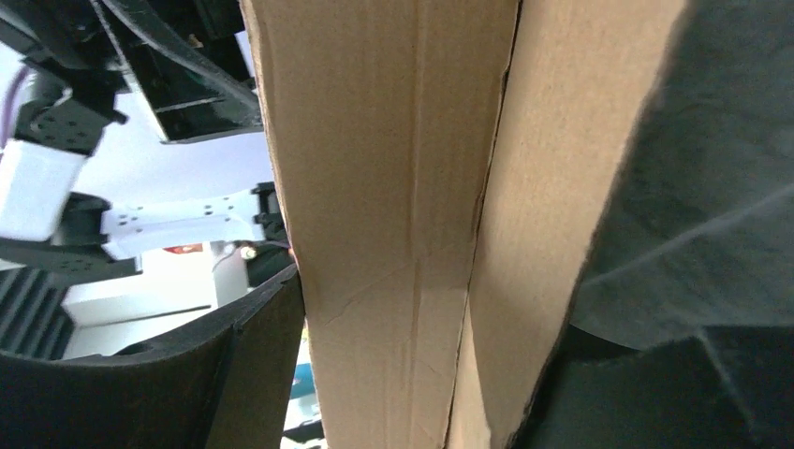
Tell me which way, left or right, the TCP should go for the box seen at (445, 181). right
